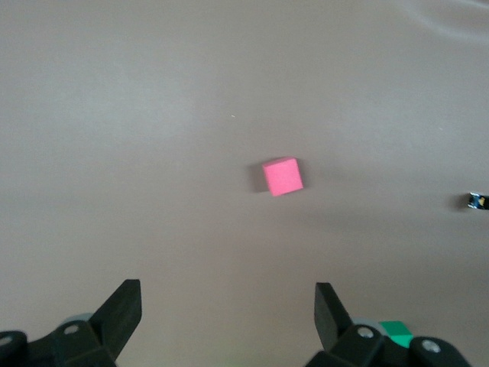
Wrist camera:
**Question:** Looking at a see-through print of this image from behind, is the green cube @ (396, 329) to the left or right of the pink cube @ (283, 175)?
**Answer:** left

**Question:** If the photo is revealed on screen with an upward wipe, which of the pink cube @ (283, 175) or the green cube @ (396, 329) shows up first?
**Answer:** the green cube

